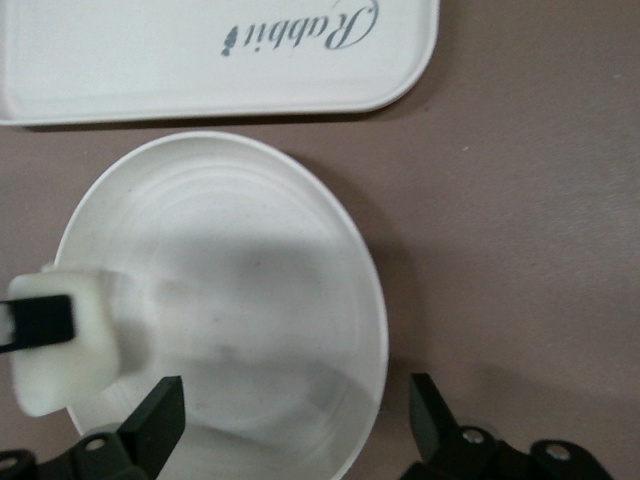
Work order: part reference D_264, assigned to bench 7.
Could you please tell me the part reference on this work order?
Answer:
D_264
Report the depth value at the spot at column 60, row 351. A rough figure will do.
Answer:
Close to 20 cm.
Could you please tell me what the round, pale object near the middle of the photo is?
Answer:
It is a white plate or shallow dish.
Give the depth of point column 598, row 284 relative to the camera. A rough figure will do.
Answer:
Roughly 16 cm from the viewpoint.
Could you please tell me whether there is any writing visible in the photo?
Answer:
Yes, there is a word printed in grey, and it appears upside down.
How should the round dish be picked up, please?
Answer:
Please grip it gently by the rim and keep it level while lifting.
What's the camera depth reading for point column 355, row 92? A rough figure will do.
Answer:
About 19 cm.
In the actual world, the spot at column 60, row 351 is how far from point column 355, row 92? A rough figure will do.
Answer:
I get 20 cm.
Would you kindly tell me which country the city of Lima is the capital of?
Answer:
Peru
